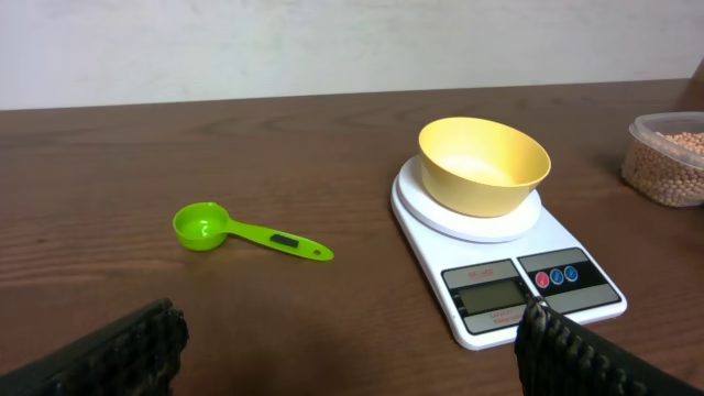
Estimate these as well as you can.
width across the yellow bowl at [485, 166] (centimeters) ... 11
distance from camera to the yellow bowl at [485, 166] (centimeters) ... 38
Euclidean distance the yellow bowl at [485, 166] to the white scale at [495, 260] (centimeters) ... 12
range to the green spoon at [204, 224] (centimeters) ... 33
